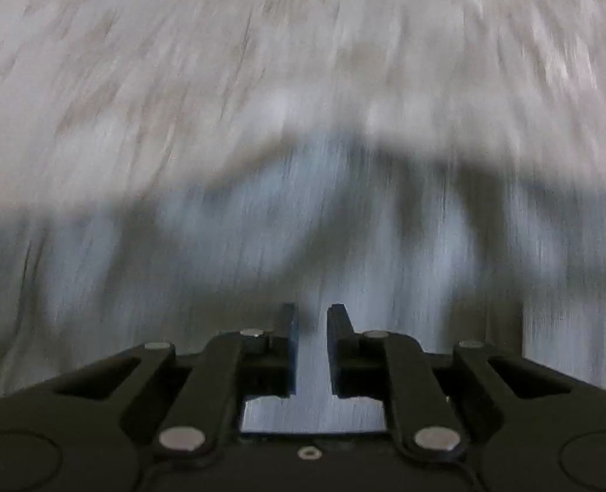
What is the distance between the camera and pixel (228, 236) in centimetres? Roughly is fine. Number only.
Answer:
22
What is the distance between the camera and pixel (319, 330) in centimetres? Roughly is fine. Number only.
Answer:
19
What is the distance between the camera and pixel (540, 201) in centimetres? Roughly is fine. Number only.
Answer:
19
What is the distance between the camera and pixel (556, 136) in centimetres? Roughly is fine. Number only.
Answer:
20
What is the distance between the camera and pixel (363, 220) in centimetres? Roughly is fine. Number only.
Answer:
21
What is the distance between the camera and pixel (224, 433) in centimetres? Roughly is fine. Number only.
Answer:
6
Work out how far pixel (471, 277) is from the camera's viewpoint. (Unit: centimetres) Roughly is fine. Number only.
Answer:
18
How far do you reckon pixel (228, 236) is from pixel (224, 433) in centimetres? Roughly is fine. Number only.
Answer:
16
